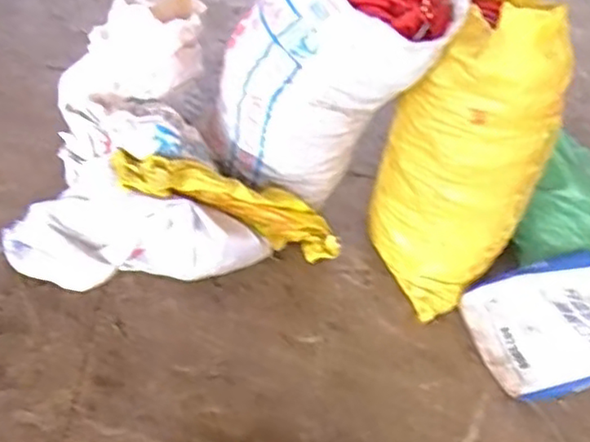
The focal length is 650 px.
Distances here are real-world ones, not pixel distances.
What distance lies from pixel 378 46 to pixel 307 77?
165 millimetres

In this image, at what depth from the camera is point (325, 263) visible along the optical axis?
1775 mm

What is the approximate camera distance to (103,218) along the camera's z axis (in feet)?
4.70

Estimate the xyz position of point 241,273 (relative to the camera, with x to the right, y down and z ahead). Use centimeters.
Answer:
(-13.6, 13.3, 165.8)

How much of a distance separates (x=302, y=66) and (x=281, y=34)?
3.12 inches

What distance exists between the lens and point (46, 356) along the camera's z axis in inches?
55.10

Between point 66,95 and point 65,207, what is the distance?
32.5cm

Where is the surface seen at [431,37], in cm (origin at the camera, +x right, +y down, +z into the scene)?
(25.7, -34.9, 126.6)

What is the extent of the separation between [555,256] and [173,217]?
1.07 metres

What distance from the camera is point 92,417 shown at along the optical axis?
1.35m

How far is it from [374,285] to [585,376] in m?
0.53

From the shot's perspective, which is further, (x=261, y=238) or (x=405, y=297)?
(x=405, y=297)

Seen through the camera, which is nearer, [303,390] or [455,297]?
[303,390]

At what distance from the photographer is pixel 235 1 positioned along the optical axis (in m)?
2.73

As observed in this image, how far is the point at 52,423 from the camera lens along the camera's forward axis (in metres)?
1.32

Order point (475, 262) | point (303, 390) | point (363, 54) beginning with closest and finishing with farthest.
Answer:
1. point (363, 54)
2. point (303, 390)
3. point (475, 262)

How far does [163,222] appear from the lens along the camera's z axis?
4.628 feet

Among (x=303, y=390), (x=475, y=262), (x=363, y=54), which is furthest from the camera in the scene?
(x=475, y=262)

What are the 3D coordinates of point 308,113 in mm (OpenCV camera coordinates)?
(28, -241, 1468)

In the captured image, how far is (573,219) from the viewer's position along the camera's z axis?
1.85m

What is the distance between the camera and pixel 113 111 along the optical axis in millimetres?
1534

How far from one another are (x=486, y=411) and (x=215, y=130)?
3.188 ft

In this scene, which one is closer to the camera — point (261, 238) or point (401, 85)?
point (401, 85)
